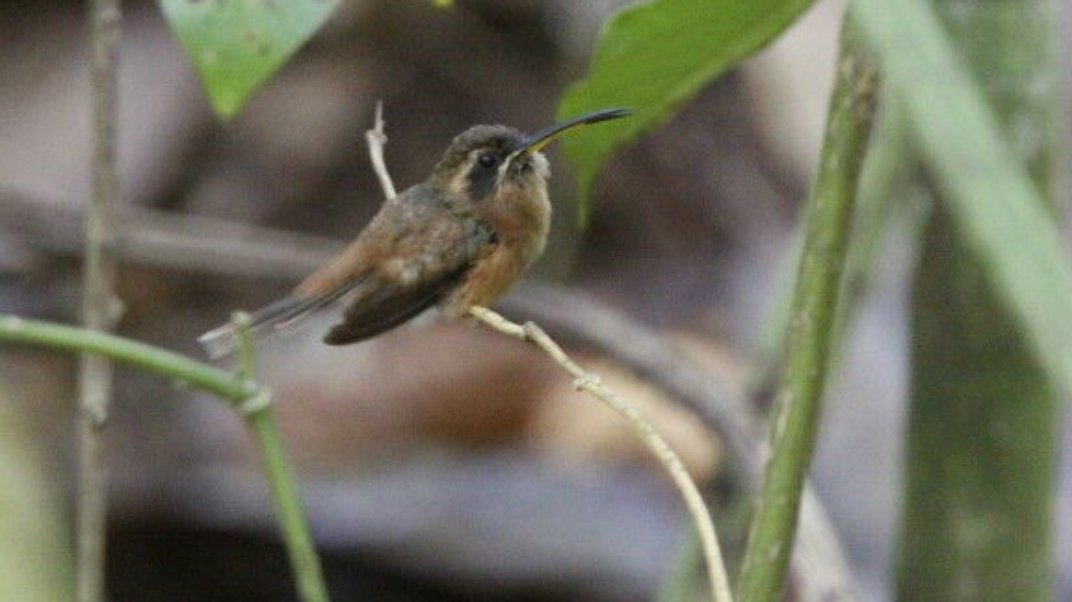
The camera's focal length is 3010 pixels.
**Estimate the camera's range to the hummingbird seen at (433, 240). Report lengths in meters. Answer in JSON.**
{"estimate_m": 0.585}

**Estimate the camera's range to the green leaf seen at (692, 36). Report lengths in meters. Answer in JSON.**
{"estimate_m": 0.638}

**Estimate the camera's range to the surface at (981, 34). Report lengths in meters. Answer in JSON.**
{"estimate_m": 0.763}

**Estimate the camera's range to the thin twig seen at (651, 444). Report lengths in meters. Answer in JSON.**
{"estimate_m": 0.547}

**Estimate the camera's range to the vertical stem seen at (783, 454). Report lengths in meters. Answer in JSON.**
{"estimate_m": 0.553}

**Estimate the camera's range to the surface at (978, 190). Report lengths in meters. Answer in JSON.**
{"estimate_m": 0.365}

